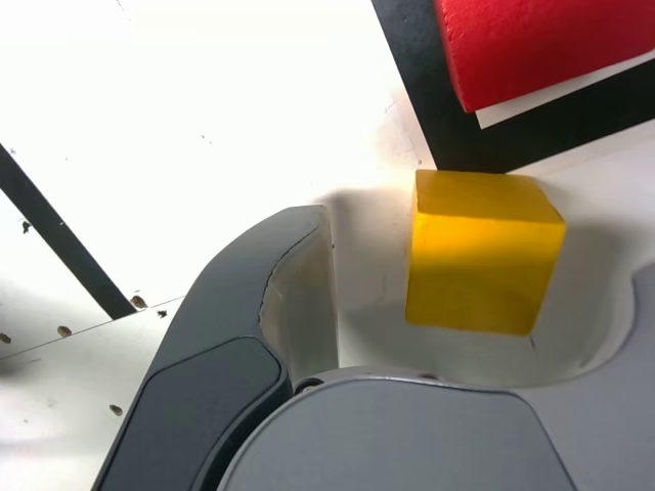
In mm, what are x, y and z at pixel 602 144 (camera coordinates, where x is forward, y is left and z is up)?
(130, -91, 33)

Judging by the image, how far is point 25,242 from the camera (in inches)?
8.12

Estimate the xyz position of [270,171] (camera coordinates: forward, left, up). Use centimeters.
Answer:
(15.9, 2.1, 3.0)

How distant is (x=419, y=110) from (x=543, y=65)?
1.97 inches

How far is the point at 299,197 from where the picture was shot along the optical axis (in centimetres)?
16.2

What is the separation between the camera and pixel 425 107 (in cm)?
13.6

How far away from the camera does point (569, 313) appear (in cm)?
16.2

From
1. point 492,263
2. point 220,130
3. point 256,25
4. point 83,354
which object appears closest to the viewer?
point 492,263

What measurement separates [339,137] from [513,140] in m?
0.060

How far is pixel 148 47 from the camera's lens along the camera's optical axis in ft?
0.475

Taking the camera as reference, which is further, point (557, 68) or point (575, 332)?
point (575, 332)

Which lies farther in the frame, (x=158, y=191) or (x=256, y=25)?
(x=158, y=191)

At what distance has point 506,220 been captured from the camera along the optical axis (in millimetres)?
107

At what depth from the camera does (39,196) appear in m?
0.189

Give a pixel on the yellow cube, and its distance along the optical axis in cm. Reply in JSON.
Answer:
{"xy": [485, 252], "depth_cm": 11.2}

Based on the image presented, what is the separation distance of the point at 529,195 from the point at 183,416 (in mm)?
113

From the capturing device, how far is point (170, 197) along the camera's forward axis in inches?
6.86

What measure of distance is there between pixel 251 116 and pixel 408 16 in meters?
0.064
